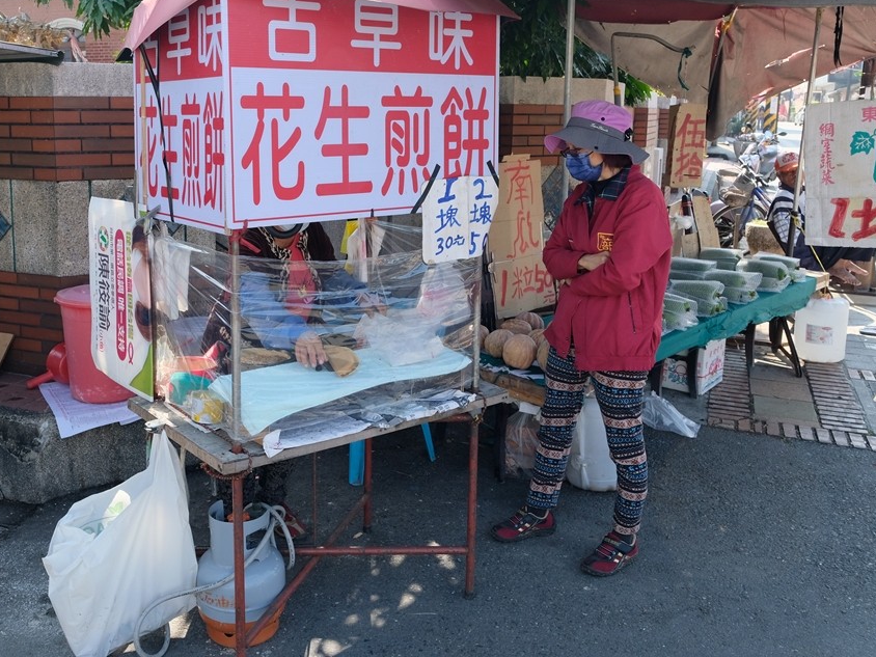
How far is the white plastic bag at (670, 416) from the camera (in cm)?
510.2
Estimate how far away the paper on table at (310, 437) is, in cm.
274.2
